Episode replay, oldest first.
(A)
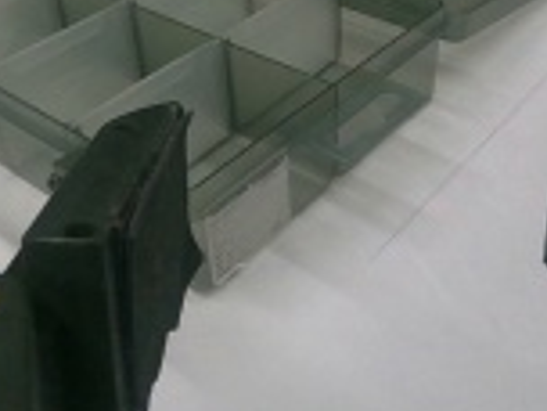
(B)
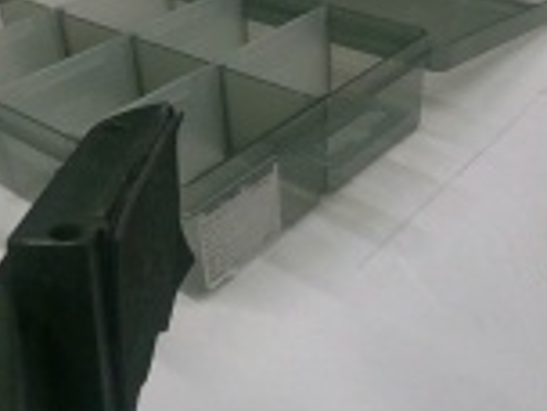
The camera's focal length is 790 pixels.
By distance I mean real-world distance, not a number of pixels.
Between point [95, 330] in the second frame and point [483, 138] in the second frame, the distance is 24.8cm.
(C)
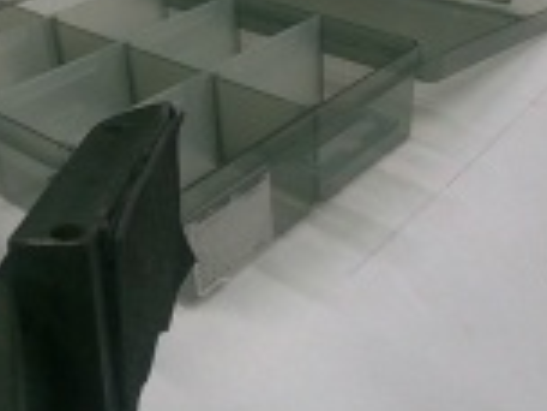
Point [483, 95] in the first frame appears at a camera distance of 29.5cm.
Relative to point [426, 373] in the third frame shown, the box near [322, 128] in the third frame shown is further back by 3.8cm.
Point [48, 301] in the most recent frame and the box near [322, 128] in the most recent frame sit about 18.5cm from each other.
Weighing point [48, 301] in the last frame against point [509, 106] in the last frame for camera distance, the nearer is point [48, 301] in the last frame.
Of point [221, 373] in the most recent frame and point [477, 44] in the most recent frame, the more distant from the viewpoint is point [477, 44] in the most recent frame.
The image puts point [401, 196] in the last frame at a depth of 28.0cm.
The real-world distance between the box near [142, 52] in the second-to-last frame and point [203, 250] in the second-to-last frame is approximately 10.7cm.
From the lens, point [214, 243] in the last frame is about 23.4cm away.
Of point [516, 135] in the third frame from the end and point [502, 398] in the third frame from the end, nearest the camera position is point [502, 398] in the third frame from the end.
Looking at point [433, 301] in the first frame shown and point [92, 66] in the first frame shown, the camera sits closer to point [433, 301] in the first frame shown.
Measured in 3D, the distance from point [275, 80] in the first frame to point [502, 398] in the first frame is 11.8cm.
